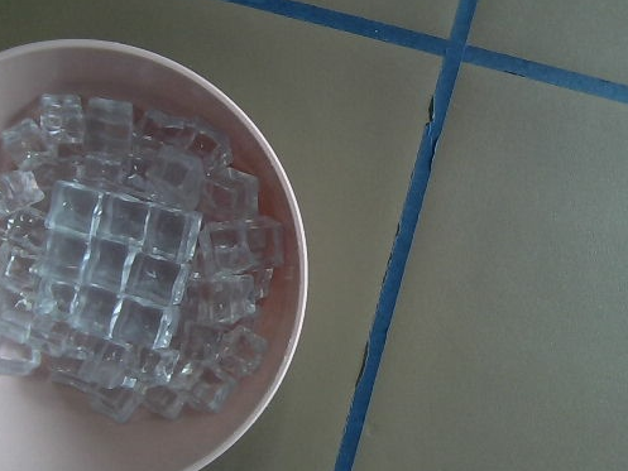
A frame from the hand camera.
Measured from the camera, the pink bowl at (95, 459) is 29.0 cm away.
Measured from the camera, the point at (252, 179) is 30.2 cm away.
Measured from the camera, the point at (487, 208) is 33.9 cm away.
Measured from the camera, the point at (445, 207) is 34.0 cm away.
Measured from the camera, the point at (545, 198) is 33.7 cm away.
